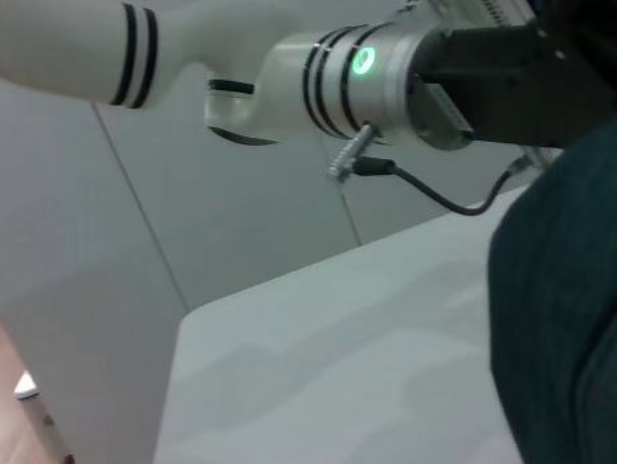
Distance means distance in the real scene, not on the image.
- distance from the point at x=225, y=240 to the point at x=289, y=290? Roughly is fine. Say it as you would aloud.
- Seventy-seven centimetres.
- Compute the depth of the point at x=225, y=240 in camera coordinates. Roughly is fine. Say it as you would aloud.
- One hundred forty-five centimetres.
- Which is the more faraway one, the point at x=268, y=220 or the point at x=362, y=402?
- The point at x=268, y=220.
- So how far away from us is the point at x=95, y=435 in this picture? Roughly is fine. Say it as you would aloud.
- One hundred sixty-two centimetres.
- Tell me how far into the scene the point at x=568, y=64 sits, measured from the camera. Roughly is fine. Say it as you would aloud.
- Twenty-eight centimetres.
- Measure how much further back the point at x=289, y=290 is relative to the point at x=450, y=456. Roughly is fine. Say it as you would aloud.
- Twenty-eight centimetres.
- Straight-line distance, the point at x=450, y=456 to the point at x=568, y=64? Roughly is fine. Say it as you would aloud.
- Twenty-two centimetres.
